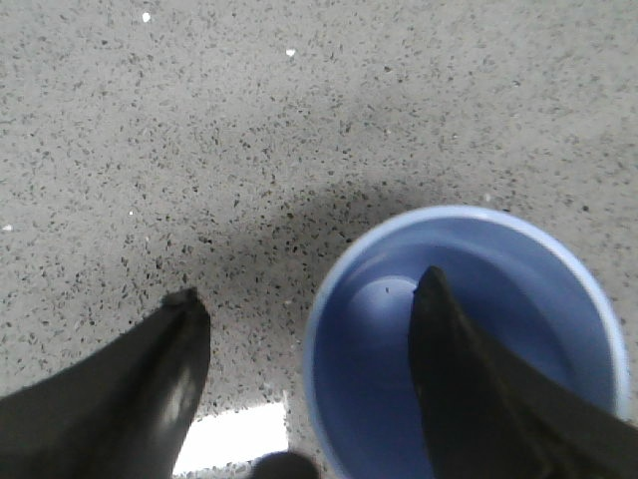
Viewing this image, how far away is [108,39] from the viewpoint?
0.817 ft

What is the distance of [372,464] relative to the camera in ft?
0.439

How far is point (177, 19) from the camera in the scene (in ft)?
0.823

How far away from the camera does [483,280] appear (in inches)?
6.20

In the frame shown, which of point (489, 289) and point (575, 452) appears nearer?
point (575, 452)

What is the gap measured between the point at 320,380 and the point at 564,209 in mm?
157

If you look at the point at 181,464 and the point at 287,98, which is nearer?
the point at 181,464

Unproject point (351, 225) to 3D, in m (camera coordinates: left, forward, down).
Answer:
(-0.015, 0.232, 0.004)

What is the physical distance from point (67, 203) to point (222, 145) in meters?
0.078

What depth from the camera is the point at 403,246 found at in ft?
0.572

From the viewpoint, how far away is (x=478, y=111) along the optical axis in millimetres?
241

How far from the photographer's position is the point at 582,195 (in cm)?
23.4

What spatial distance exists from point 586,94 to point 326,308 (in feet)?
0.626

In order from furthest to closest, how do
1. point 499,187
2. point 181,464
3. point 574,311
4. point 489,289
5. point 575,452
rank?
point 499,187 > point 181,464 > point 489,289 > point 574,311 > point 575,452

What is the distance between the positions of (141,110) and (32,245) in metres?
0.082

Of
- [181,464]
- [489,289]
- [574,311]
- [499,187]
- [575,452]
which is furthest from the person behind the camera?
[499,187]

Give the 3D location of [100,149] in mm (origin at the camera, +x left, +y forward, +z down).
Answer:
(107, 239, -33)

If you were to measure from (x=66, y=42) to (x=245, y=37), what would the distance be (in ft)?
0.297

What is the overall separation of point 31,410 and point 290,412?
165 mm

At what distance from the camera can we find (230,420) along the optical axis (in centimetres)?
21.8

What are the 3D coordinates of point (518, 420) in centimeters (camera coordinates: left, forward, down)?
(-2.9, 7.2, 3.0)

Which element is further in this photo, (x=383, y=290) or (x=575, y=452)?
(x=383, y=290)

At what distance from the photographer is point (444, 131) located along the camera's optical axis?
0.240 metres
